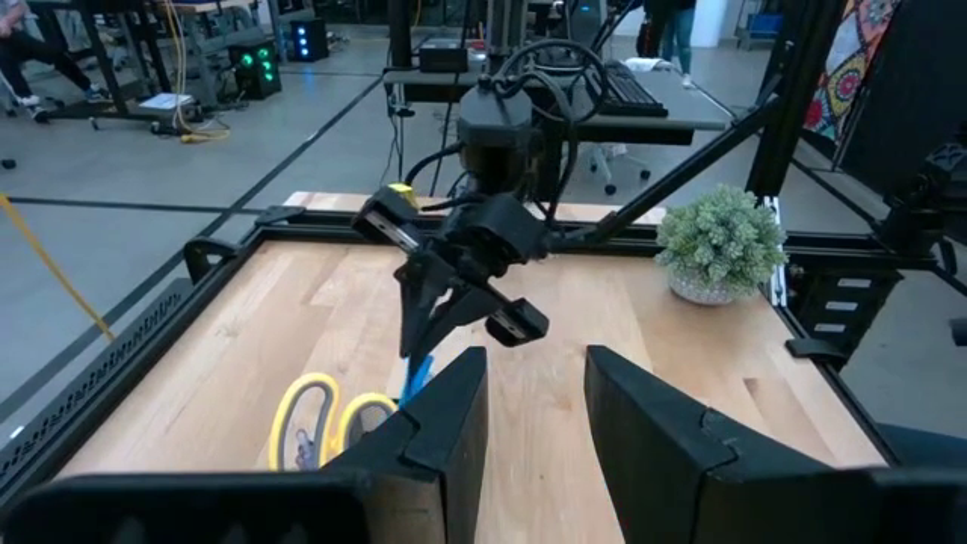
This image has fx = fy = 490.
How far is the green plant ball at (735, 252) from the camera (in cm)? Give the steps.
True span ≈ 13.1 cm
Opposite edges: (678, 207), (768, 278)
Span in the image = √((768 − 678)² + (278 − 207)²) = 115 px
Depth = focal length × true span / span in the image = 490 × 13.1 / 115 = 55.8 cm
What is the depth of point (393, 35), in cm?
112.9
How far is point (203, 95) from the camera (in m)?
4.28
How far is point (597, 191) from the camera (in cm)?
300.6
